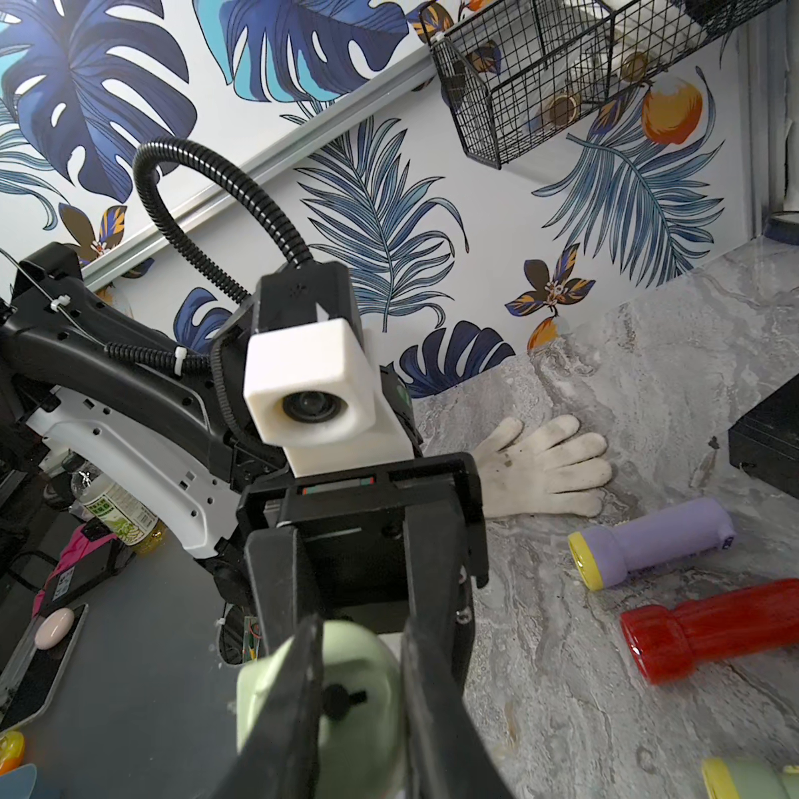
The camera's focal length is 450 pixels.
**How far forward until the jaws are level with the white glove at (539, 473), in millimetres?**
343

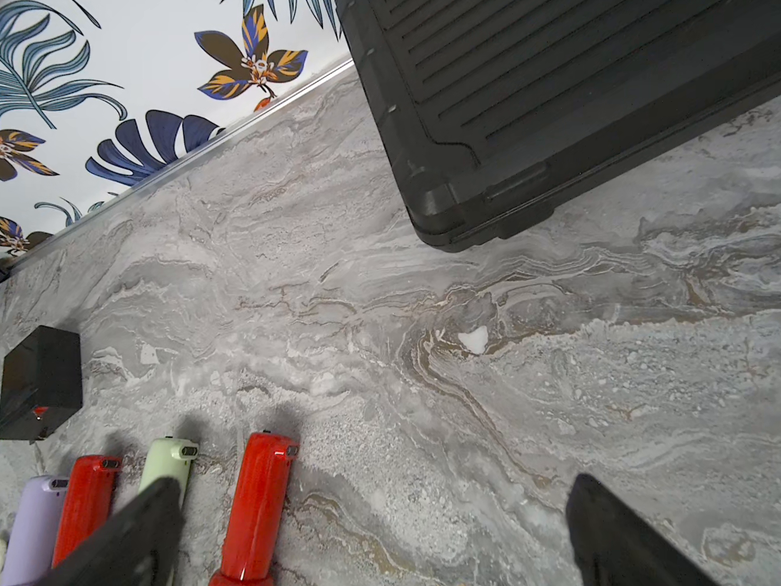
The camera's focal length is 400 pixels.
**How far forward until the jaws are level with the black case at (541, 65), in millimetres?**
213

